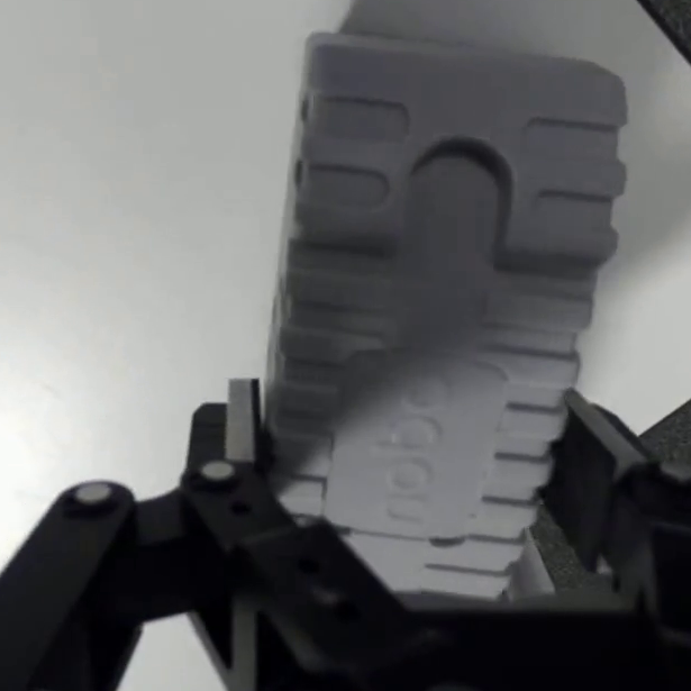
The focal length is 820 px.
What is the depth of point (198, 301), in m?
0.19
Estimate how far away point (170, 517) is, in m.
0.12
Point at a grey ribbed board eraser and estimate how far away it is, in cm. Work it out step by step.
Pixel: (456, 180)
Edge pixels: (278, 300), (577, 336)
Span in the image = √((577 − 278)² + (336 − 300)²) = 301 px
True span ≈ 5.2 cm
Depth = focal length × true span ÷ span in the image = 820 × 5.2 ÷ 301 = 14.2 cm
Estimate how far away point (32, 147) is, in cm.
18.1
